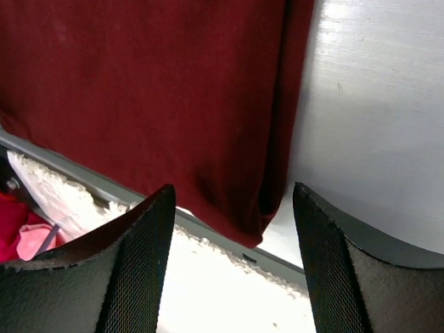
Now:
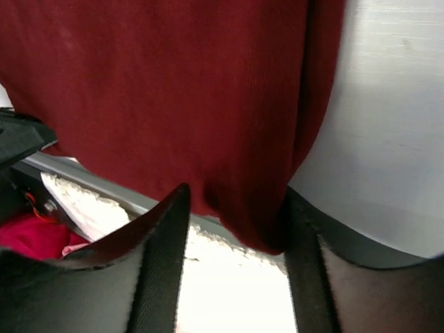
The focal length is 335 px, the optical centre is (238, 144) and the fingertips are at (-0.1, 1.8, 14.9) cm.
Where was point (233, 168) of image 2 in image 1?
[217, 166]
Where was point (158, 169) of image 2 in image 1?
[136, 161]
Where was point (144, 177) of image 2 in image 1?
[122, 167]
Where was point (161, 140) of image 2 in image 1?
[140, 135]
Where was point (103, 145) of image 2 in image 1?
[84, 134]
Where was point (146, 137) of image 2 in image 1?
[125, 132]
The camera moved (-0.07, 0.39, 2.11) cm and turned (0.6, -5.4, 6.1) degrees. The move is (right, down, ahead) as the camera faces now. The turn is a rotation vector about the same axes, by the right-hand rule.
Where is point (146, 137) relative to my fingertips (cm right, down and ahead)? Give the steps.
Match in image 1: (125, 132)
Lens distortion: small, but the point shifts too little to triangulate reliably
Depth by eye ≈ 16.5 cm
Right of the camera = (x − centre x) × depth / focal length = (146 − 238) × 16.5 / 335 = -4.5 cm
Down from the camera = (y − centre y) × depth / focal length = (137 − 144) × 16.5 / 335 = -0.3 cm
From the fingertips = (right, down, depth) − fingertips = (-4.5, -0.3, 16.5) − (-0.1, 1.8, 14.9) = (-4.4, -2.1, 1.6) cm
Between the fingers? no
